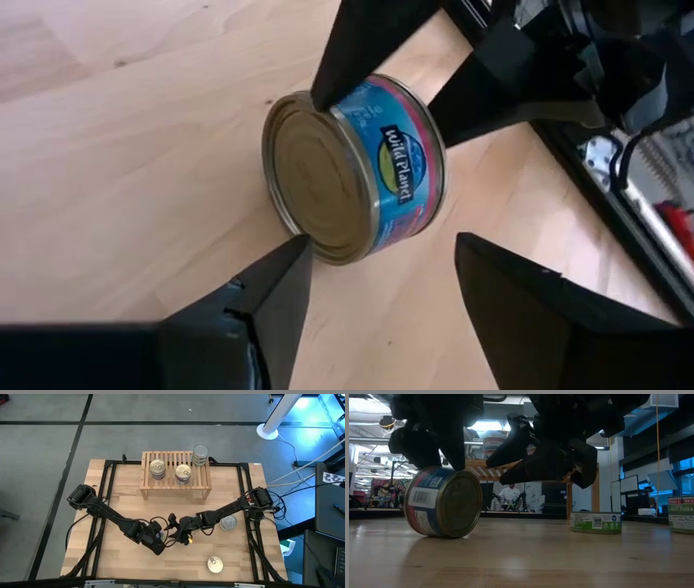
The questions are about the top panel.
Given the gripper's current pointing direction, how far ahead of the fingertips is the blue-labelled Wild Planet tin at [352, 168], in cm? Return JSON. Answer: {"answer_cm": 3.3}
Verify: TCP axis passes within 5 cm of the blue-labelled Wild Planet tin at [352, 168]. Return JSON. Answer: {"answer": true}
